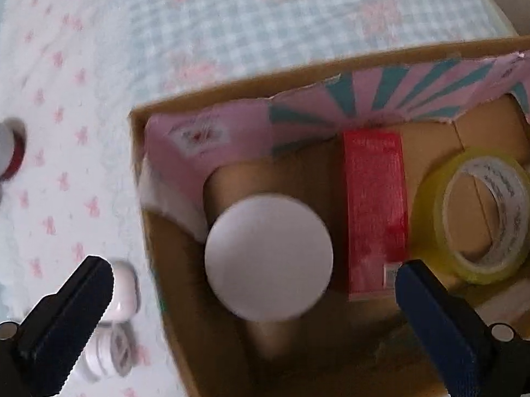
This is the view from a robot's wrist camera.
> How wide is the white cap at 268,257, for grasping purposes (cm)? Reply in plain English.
From the image, the width of the white cap at 268,257 is estimated at 6.7 centimetres.
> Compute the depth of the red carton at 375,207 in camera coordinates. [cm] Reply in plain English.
Seen from the camera, the red carton at 375,207 lies at a depth of 18.9 centimetres.
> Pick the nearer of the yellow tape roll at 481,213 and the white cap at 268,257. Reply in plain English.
The nearer to the camera, of the yellow tape roll at 481,213 and the white cap at 268,257, is the white cap.
